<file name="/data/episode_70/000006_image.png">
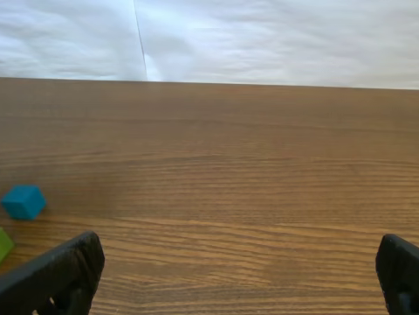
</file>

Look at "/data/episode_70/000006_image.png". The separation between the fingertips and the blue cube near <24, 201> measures 30.6cm.
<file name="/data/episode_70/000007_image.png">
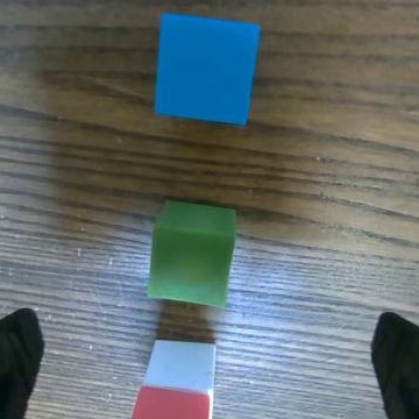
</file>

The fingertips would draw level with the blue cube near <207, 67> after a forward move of 3.4cm.
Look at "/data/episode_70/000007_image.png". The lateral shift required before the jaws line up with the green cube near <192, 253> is 0.5cm to the left.
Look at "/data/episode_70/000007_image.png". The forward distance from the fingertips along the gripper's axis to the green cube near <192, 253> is 2.7cm.
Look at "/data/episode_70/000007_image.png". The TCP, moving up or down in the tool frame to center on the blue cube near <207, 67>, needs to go 6.0cm up.
